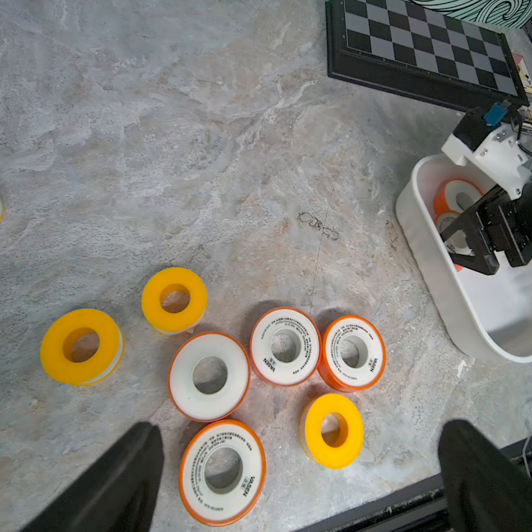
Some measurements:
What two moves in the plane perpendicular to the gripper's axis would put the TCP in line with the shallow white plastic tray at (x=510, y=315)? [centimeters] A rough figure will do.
It's 27 cm right and 18 cm down.
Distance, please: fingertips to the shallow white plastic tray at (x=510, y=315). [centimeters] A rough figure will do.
Something like 43 cm.
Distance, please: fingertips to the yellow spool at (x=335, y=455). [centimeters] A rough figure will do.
Something like 24 cm.
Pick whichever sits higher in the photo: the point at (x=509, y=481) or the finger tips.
In the photo, the finger tips appear higher than the point at (x=509, y=481).
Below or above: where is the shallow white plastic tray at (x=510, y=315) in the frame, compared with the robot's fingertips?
In the frame, the shallow white plastic tray at (x=510, y=315) is above the robot's fingertips.
